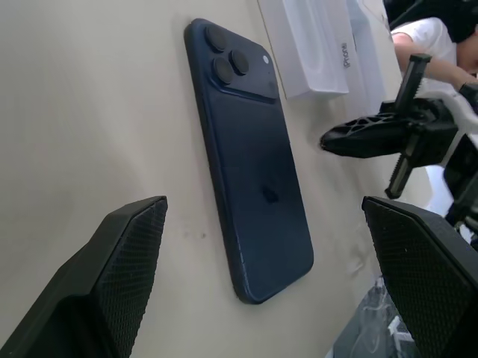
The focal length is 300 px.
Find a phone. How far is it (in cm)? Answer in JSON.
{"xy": [269, 253], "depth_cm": 16.8}
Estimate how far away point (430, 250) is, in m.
0.067
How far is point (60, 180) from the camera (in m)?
0.099
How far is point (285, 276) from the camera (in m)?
0.174
